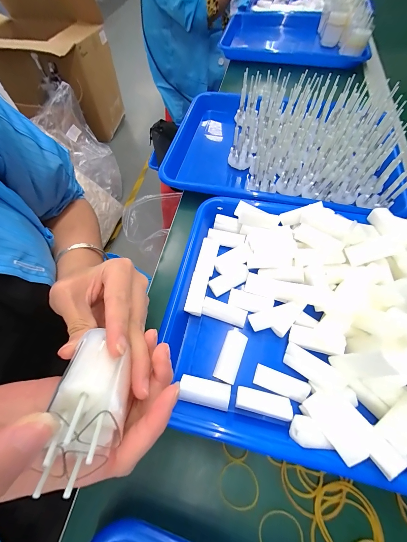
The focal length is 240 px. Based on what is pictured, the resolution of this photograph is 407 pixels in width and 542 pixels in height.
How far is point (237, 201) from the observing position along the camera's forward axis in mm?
295

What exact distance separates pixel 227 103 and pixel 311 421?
0.479 m

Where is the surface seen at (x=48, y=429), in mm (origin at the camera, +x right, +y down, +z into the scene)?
(-61, 62, 95)

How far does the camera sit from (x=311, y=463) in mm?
174

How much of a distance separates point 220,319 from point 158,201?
783 millimetres

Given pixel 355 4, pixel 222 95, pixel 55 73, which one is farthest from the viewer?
pixel 55 73

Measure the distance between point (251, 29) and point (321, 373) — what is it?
85.2 centimetres

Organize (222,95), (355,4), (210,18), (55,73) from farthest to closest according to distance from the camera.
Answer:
(55,73), (210,18), (355,4), (222,95)

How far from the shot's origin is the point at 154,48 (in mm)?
884

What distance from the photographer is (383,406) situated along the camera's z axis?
19.6 centimetres

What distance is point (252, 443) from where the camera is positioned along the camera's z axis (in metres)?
0.182

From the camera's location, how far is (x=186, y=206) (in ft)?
1.187

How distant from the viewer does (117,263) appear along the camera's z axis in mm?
187

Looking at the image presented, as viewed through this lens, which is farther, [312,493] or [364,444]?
[312,493]

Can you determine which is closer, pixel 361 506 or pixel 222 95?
pixel 361 506

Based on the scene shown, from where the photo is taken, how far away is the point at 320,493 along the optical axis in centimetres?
19.1

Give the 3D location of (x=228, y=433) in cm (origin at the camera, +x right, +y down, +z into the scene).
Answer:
(1.9, 12.5, 18.6)

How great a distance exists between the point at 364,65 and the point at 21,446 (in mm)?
756

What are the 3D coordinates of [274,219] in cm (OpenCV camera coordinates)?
(8.3, -5.9, 27.1)

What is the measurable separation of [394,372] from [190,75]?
1.096 meters

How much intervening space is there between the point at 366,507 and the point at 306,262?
19.9 centimetres

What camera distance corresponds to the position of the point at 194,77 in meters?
0.879

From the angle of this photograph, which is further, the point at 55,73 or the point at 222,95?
the point at 55,73
